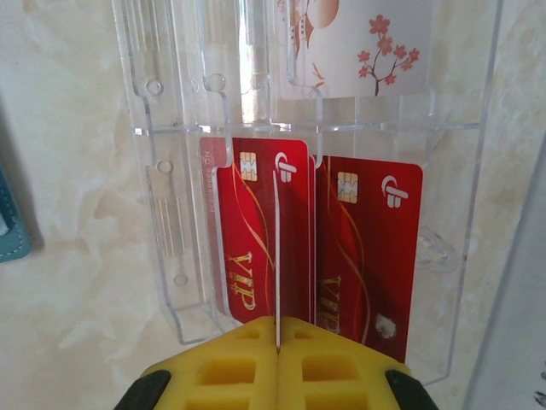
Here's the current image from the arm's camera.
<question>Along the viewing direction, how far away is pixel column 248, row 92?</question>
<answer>170 millimetres</answer>
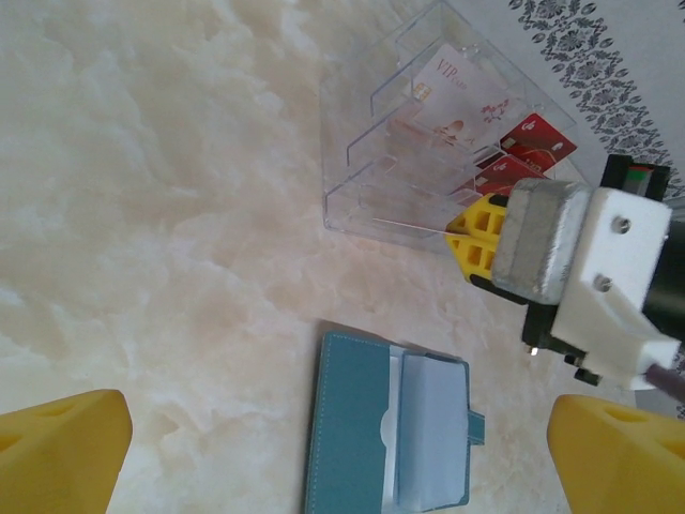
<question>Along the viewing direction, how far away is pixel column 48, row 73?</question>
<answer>175 millimetres</answer>
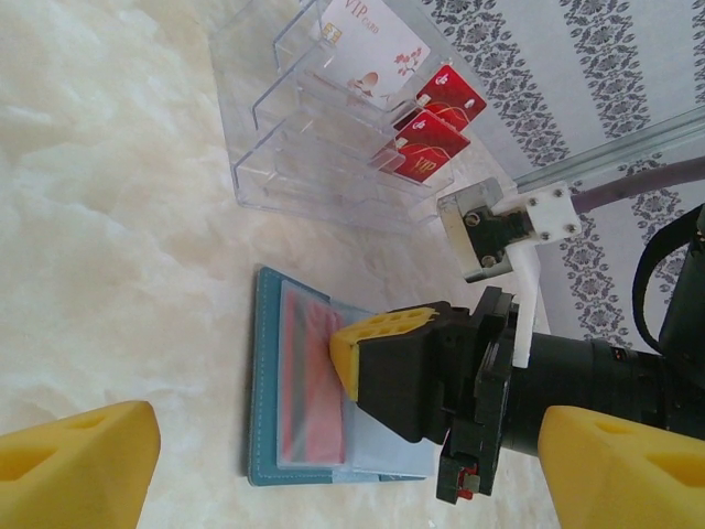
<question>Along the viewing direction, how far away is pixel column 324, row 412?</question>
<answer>229 millimetres</answer>
